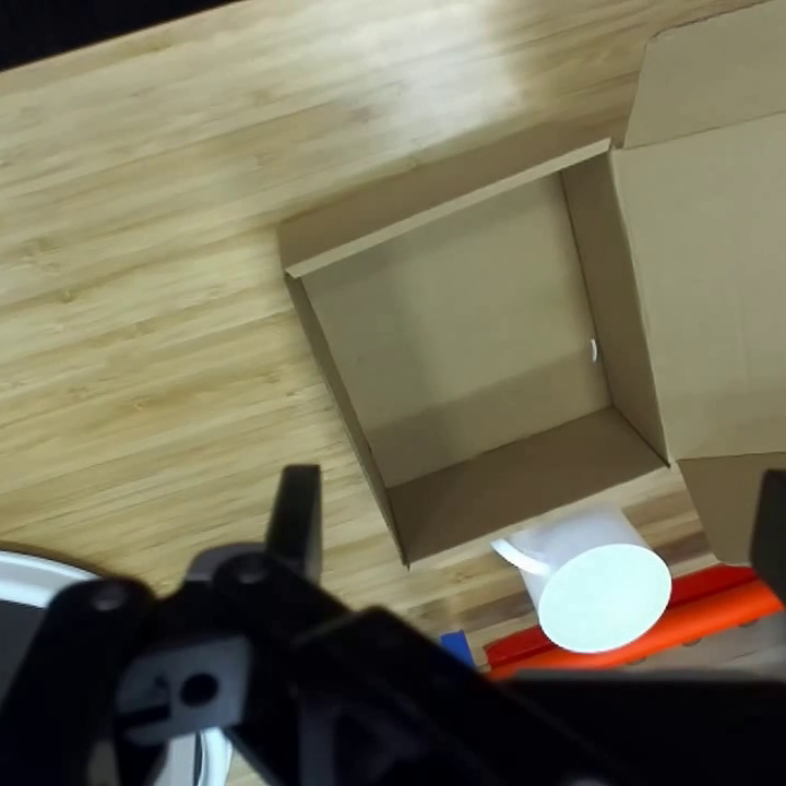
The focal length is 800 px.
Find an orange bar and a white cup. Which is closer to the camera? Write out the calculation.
Orange bar: at (740, 604), depth ≈ 47.1 cm
White cup: at (595, 576), depth ≈ 41.8 cm
Compare the depths: 41.8 < 47.1
Closer to the camera: white cup
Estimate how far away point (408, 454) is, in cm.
46.6
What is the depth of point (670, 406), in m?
0.393
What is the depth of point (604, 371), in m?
0.463
